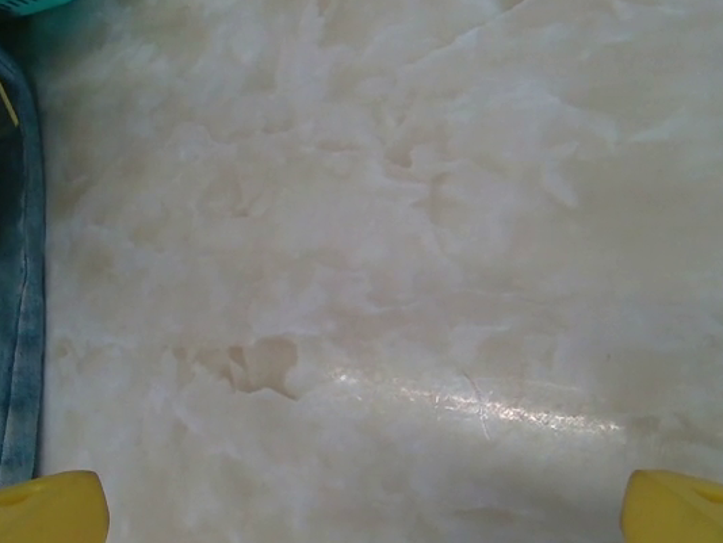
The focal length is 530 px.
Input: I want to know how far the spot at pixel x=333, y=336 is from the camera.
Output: 22.5 cm
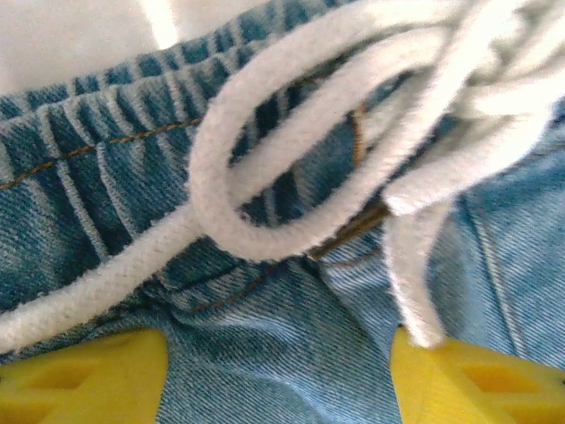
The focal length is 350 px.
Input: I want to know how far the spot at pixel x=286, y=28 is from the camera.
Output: 9.0 cm
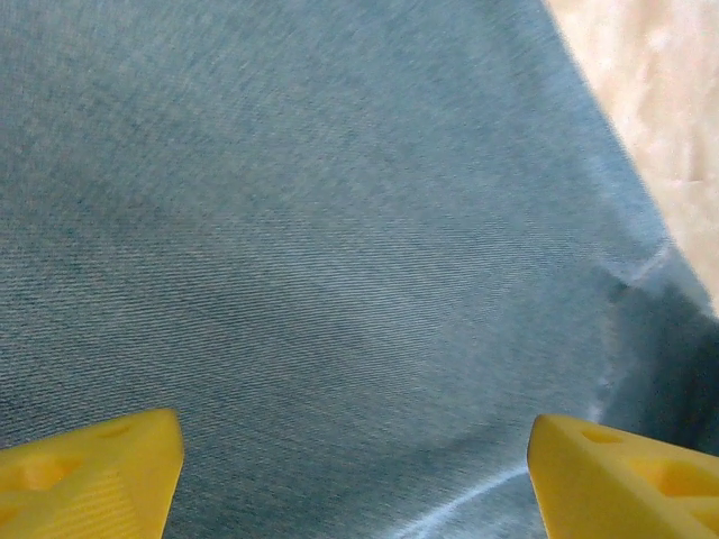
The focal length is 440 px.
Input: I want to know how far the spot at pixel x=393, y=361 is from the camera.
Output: 18.3 cm
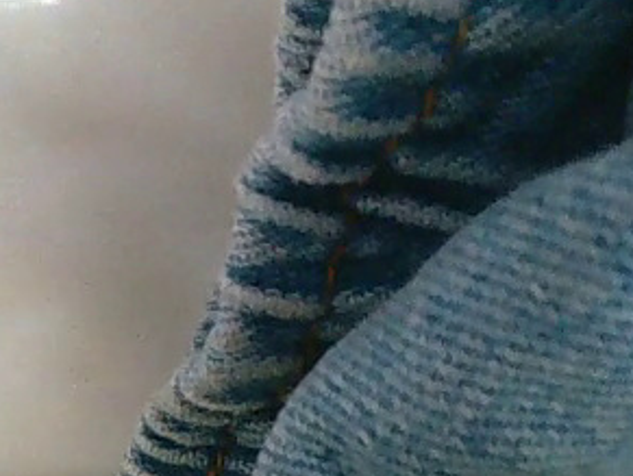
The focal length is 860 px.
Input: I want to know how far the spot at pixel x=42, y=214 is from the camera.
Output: 9.3 cm
